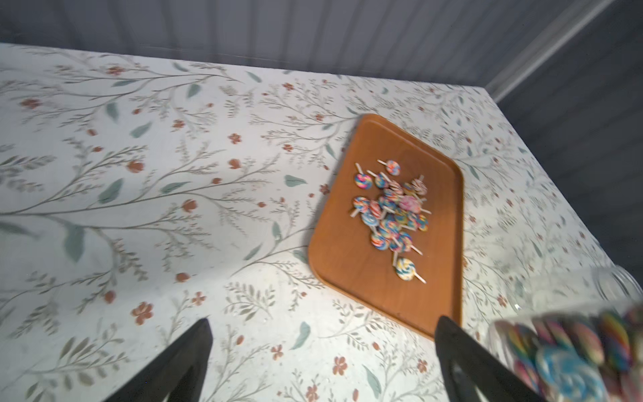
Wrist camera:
planar end effector move to the floral table cover located at (170, 165) (inches; use signs: + is right and down): (-7.1, 0.0)
the brown tray located at (349, 264) horizontal side vs hand: right
the floral table cover located at (170, 165) depth (from camera) (inches): 10.7
